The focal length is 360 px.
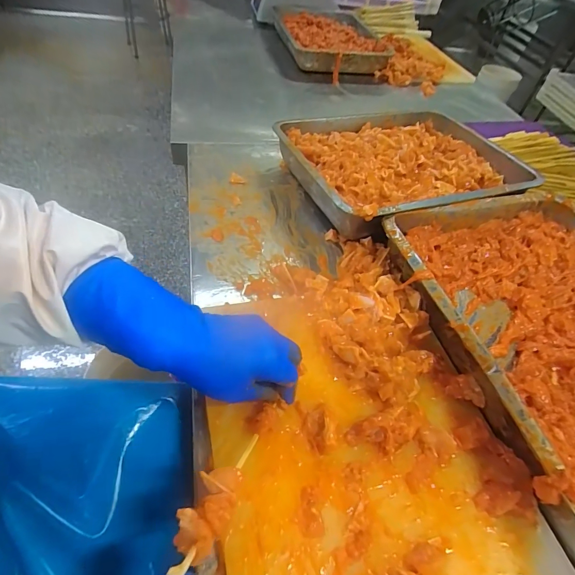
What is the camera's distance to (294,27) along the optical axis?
1089 mm

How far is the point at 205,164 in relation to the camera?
2.088 feet

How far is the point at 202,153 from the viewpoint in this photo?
662mm

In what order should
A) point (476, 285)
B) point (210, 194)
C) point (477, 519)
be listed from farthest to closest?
point (210, 194)
point (476, 285)
point (477, 519)

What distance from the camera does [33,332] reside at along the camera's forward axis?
293mm

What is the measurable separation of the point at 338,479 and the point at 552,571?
18.7 cm

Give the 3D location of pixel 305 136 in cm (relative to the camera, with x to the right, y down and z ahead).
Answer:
(3.2, -27.1, 63.6)

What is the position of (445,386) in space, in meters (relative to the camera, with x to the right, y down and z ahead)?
(0.174, 0.109, 0.391)

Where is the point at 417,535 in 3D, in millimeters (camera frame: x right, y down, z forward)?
(111, 212, 303)

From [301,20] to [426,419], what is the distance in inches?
47.97

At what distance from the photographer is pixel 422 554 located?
28.9 centimetres

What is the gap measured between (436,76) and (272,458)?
118.3 centimetres

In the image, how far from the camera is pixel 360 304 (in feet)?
1.40

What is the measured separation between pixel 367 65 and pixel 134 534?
1159 mm

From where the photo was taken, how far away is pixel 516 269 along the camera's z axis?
1.732 feet

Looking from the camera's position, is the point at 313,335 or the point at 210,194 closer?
the point at 313,335

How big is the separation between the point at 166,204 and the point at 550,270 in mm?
1792

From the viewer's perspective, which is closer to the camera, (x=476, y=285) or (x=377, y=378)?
(x=377, y=378)

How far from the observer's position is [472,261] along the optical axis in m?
0.52

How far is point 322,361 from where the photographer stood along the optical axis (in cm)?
39.5

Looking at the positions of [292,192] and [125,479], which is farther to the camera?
[292,192]

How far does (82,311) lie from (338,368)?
0.25 m

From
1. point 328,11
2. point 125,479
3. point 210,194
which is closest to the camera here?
point 125,479
